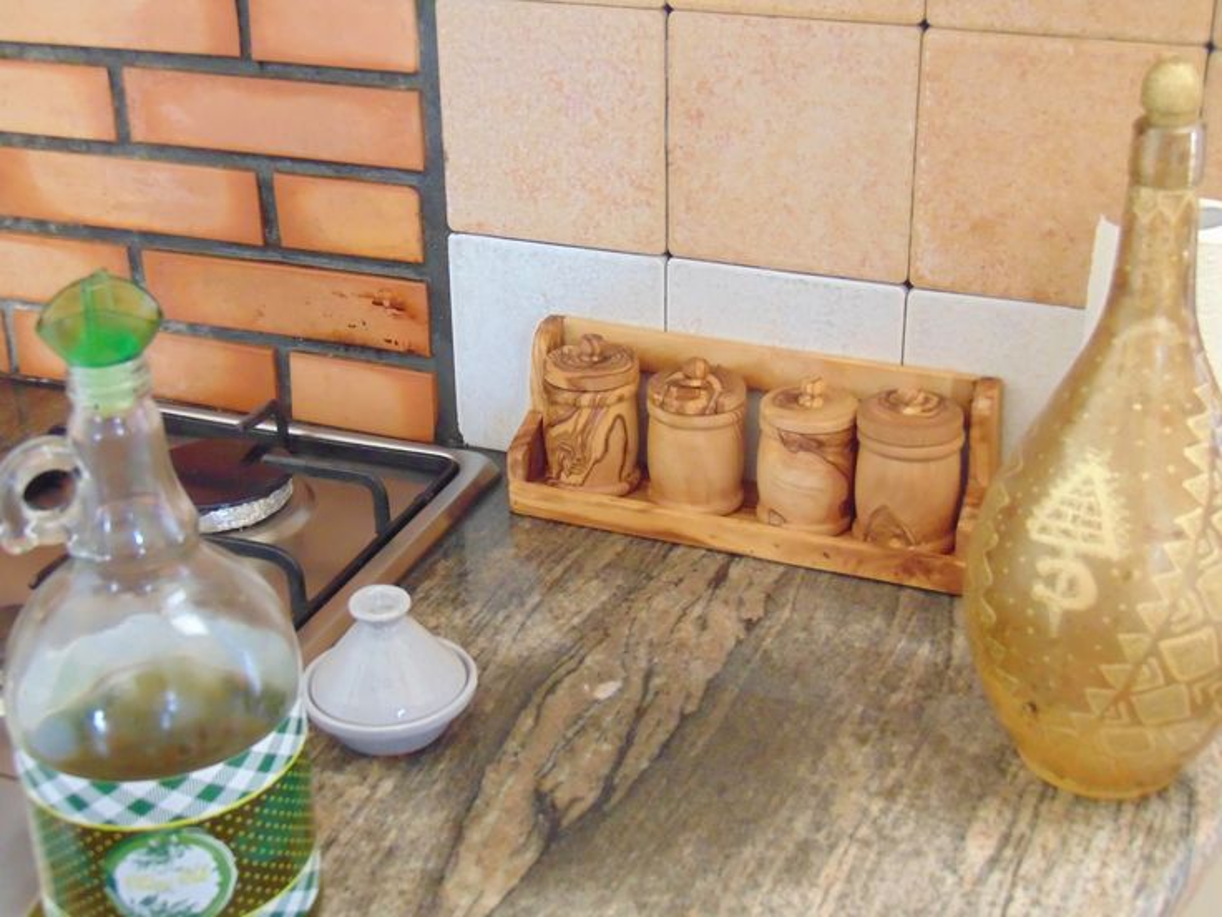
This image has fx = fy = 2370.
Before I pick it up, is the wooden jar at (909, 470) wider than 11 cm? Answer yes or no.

No.

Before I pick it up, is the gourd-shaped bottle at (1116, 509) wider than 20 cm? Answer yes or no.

No.

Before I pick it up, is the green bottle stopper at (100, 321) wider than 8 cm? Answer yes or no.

No.

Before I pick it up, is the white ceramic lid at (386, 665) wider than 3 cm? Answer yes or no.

Yes.

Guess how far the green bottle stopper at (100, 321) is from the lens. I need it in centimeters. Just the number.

98.3

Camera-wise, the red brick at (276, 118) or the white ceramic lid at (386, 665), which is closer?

white ceramic lid

